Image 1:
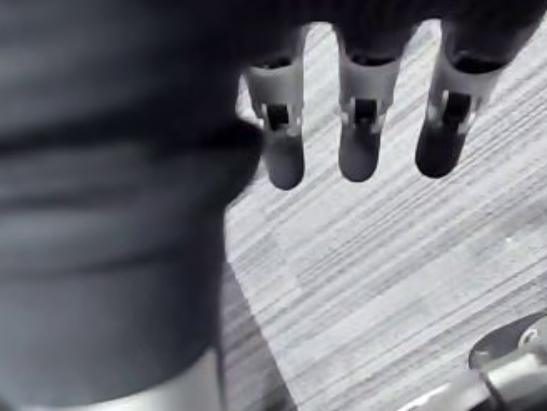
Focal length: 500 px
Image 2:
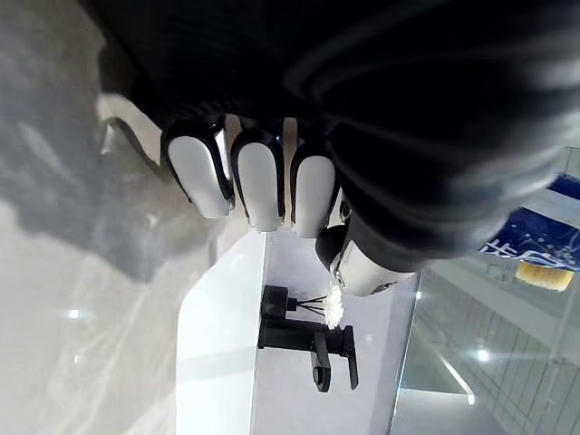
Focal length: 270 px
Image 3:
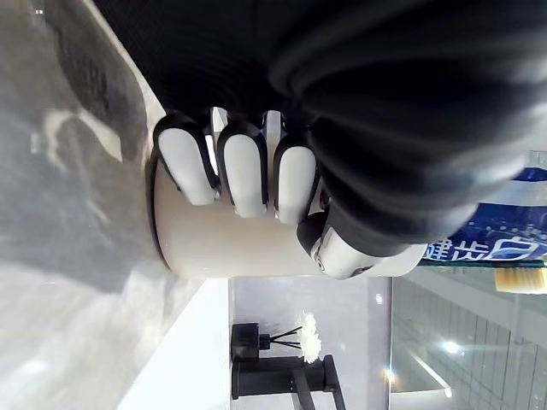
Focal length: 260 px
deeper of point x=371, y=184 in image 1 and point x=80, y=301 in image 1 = point x=371, y=184 in image 1
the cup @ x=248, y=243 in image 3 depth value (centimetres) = 14.1
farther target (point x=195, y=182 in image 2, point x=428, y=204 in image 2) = point x=195, y=182 in image 2
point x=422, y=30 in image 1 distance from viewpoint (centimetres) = 63.6
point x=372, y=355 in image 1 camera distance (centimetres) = 60.0
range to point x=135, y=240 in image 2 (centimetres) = 8.7
